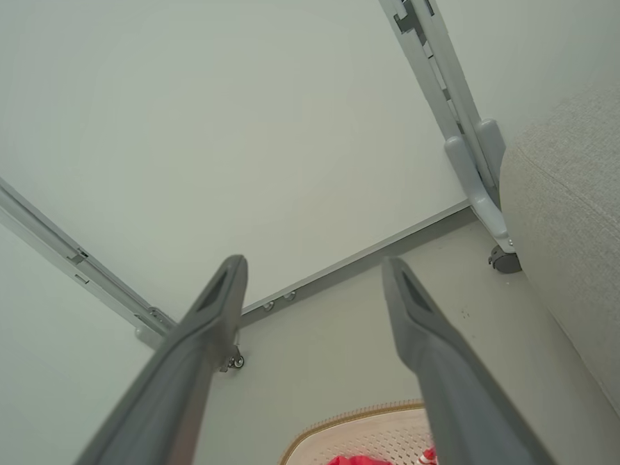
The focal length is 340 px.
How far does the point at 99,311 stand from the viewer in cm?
86.1

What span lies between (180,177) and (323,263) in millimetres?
421

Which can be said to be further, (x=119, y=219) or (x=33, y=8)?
(x=119, y=219)

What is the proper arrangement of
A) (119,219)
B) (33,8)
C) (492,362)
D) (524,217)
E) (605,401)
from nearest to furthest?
(524,217) → (605,401) → (492,362) → (33,8) → (119,219)

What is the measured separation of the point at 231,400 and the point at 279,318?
0.256 metres

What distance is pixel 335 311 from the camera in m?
0.894

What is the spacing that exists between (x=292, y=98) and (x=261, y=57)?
0.096 metres

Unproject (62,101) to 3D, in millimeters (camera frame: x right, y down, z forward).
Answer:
(-535, -284, 718)

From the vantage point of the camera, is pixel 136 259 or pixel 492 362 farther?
pixel 136 259

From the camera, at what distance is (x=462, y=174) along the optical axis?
2.472ft

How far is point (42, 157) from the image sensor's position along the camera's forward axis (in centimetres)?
78.9

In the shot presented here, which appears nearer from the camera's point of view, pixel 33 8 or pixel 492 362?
pixel 492 362

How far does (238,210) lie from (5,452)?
0.659 metres

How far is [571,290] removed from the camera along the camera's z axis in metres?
0.326

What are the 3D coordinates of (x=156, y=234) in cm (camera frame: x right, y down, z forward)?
(-40.9, 0.6, 89.8)

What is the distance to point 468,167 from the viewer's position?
0.743 metres

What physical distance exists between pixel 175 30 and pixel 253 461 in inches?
34.74

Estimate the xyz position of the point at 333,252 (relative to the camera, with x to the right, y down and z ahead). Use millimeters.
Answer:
(61, 53, 903)

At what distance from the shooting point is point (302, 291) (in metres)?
1.052

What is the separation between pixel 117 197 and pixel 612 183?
92.2cm

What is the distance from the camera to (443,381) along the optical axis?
71 millimetres

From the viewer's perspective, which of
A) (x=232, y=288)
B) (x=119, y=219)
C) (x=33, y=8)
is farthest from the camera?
(x=119, y=219)

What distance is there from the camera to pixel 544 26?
608 mm
